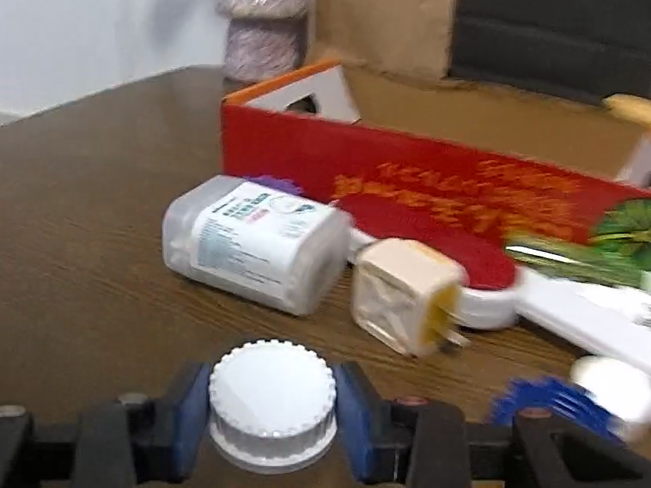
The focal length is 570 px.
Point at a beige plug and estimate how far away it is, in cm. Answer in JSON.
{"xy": [404, 288], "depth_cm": 25.1}
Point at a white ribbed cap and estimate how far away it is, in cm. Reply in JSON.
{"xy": [272, 391], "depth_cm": 13.1}
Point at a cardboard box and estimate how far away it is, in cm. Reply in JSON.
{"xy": [497, 161], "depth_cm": 31.9}
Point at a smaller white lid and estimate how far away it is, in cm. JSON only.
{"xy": [615, 384], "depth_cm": 21.2}
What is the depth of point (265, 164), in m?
0.39
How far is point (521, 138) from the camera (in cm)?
51.4
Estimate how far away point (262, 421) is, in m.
0.12
